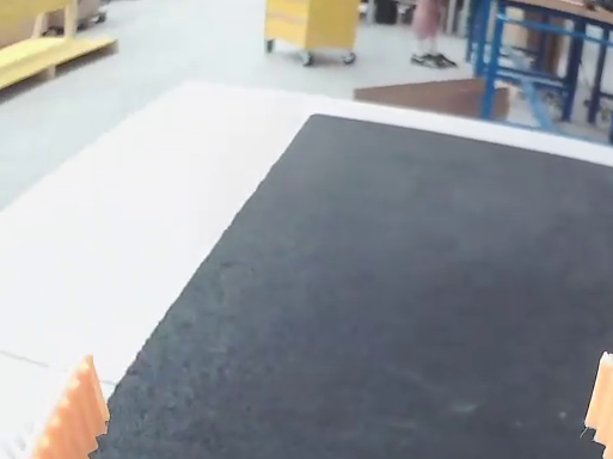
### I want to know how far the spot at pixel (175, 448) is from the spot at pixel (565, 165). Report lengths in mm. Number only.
721

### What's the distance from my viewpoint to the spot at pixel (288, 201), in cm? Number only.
68

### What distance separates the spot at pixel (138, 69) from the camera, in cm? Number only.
426

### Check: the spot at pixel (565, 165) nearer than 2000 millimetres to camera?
Yep

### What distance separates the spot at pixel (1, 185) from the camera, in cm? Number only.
249

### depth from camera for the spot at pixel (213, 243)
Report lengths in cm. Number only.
59

